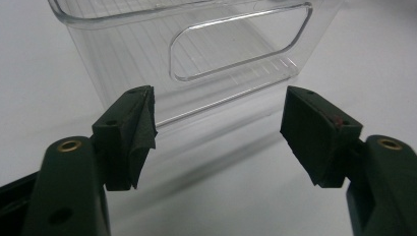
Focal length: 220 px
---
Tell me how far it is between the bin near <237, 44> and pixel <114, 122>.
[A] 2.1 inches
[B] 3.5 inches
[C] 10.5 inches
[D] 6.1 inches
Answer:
D
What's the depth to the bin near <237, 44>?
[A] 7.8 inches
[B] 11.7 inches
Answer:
A
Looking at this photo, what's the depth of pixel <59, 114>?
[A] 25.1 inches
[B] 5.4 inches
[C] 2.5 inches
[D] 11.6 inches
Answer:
B
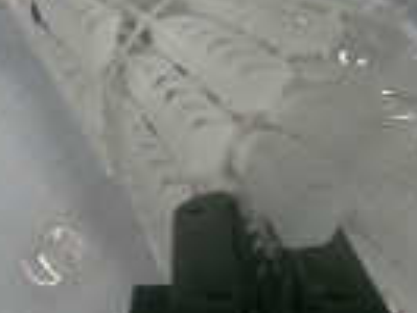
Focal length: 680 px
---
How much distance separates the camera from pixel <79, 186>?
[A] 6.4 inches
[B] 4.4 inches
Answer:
A
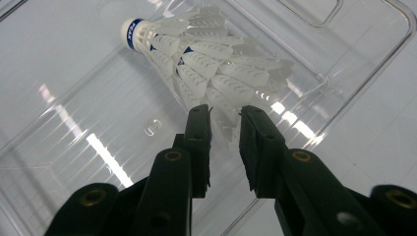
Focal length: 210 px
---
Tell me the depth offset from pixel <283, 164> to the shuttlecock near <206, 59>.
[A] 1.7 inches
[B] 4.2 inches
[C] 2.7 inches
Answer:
A
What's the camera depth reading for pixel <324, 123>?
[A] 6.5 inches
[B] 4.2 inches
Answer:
A
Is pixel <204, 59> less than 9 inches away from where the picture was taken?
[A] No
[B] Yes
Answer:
B
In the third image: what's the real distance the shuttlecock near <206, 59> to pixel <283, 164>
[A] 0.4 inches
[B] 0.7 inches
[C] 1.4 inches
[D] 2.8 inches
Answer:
D
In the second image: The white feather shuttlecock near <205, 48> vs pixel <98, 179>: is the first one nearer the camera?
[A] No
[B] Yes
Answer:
B
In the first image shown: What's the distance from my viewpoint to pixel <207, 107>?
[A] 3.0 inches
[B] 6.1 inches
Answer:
B
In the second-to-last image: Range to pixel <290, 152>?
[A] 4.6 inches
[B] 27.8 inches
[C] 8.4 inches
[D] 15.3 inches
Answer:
A
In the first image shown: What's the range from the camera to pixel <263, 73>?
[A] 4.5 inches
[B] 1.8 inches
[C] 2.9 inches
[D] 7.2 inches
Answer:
D
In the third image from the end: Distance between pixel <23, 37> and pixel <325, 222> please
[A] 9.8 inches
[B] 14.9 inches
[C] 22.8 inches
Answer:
A
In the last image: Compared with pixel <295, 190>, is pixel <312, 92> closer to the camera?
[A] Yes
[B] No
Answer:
B
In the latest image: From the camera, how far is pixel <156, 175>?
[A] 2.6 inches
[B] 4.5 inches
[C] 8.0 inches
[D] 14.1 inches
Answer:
A
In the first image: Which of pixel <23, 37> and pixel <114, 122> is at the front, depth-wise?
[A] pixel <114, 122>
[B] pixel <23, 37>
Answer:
A
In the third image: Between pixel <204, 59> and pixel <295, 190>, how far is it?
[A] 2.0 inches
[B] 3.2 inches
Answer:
B
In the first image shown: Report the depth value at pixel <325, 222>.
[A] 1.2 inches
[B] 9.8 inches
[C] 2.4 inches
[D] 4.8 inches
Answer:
D
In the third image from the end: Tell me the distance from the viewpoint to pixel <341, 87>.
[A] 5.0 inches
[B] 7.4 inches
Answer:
B
